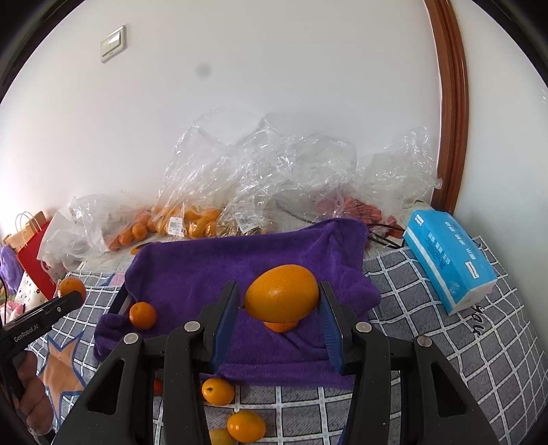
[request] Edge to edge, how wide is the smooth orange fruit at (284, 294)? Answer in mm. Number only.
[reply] 40
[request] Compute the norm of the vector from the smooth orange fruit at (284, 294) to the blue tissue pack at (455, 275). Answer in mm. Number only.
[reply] 222
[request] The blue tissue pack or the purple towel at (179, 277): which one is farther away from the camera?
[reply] purple towel
